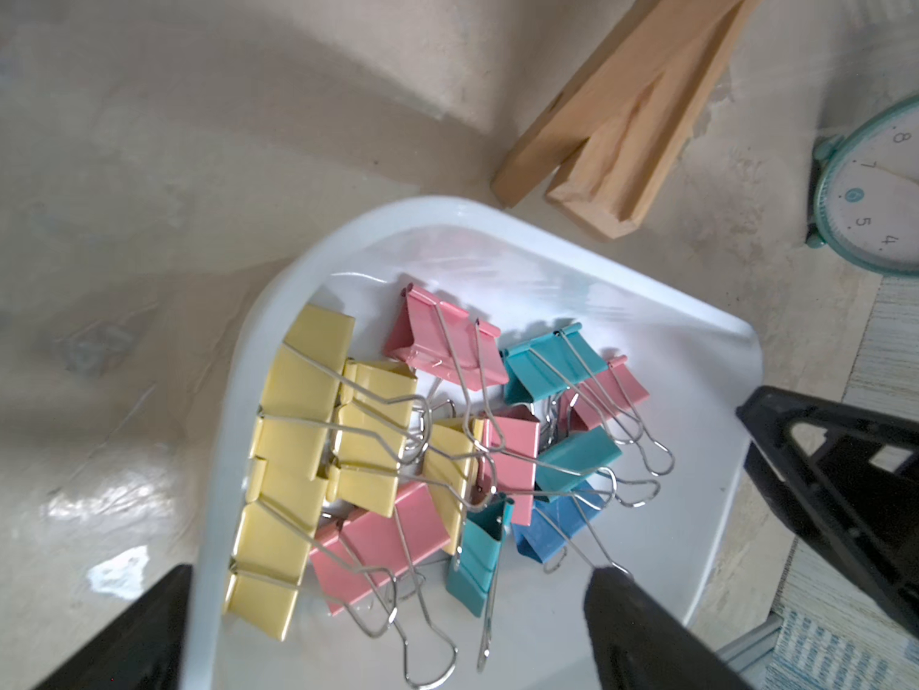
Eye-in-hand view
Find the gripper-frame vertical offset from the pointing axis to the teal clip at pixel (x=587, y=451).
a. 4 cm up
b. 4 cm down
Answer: b.
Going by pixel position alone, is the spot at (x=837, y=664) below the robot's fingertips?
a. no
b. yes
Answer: b.
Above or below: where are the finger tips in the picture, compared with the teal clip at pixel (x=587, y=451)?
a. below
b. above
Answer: a.
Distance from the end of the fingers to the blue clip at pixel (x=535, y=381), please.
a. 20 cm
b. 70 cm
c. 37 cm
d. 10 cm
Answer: d.
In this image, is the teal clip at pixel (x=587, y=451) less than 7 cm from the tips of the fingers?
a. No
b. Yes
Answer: a.
